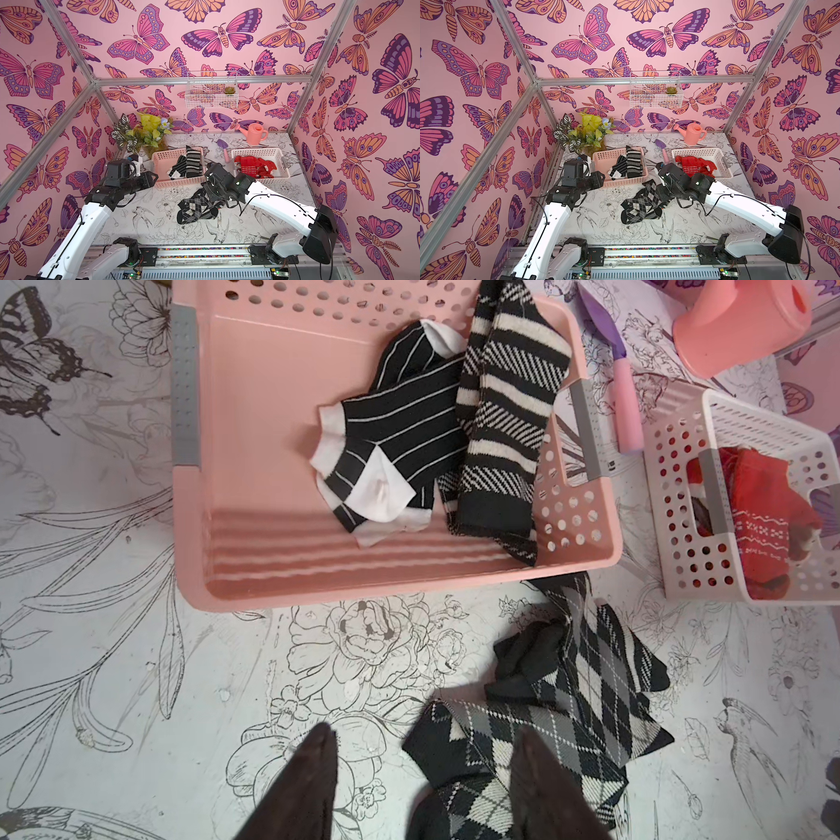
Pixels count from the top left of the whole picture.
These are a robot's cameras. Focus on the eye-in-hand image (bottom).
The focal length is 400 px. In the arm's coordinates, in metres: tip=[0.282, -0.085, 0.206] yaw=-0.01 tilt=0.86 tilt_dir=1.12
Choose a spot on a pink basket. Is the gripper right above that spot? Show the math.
Pink basket: at (255, 445)
Spot straight below the gripper: (291, 683)
Offset right in the picture ≈ -0.039 m
Offset up in the picture ≈ 0.148 m
Picture right, in the arm's axes = (cos(yaw), sin(yaw)) = (cos(-0.01), sin(-0.01)) = (1.000, -0.010)
Picture up, in the arm's axes = (-sin(yaw), cos(yaw)) = (0.010, 1.000)
Move = offset right × picture right + offset up × picture up = -0.039 × (1.000, -0.010) + 0.148 × (0.010, 1.000) = (-0.038, 0.148) m
Goal = tip + move = (0.282, -0.085) + (-0.038, 0.148) = (0.244, 0.063) m
Distance to move = √((-0.038)² + 0.148²) = 0.153 m
Lined up (within 0.02 m)? 0.153 ≥ 0.02, so no
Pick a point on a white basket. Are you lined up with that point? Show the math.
White basket: at (681, 514)
Spot straight below the gripper: (291, 683)
Offset right in the picture ≈ 0.384 m
Offset up in the picture ≈ 0.148 m
Picture right, in the arm's axes = (cos(yaw), sin(yaw)) = (cos(-0.01), sin(-0.01)) = (1.000, -0.010)
Picture up, in the arm's axes = (-sin(yaw), cos(yaw)) = (0.010, 1.000)
Move = offset right × picture right + offset up × picture up = 0.384 × (1.000, -0.010) + 0.148 × (0.010, 1.000) = (0.385, 0.144) m
Goal = tip + move = (0.282, -0.085) + (0.385, 0.144) = (0.667, 0.059) m
Distance to move = √(0.385² + 0.144²) = 0.411 m
Lined up (within 0.02 m)? 0.411 ≥ 0.02, so no
